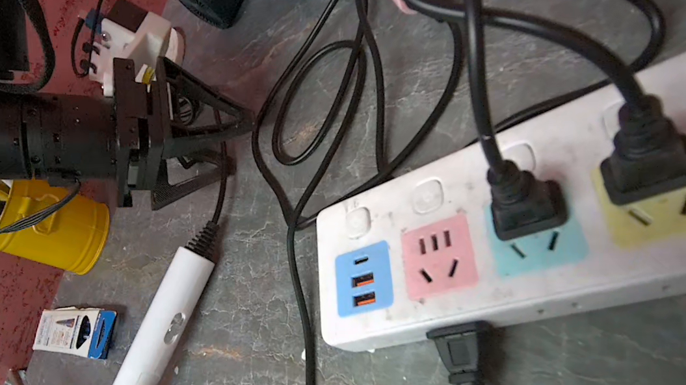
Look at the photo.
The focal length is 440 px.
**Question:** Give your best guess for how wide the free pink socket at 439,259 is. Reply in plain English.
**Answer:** The physical width of the free pink socket at 439,259 comes out to 3.3 cm.

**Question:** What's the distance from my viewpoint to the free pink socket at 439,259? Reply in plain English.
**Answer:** The free pink socket at 439,259 lies at roughly 20.7 cm from the camera.

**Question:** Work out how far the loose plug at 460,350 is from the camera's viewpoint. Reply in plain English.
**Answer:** Measured from the camera, the loose plug at 460,350 is 19.7 cm away.

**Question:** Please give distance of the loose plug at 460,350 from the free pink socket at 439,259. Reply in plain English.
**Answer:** The estimated distance from the free pink socket at 439,259 to the loose plug at 460,350 is 4.0 cm.

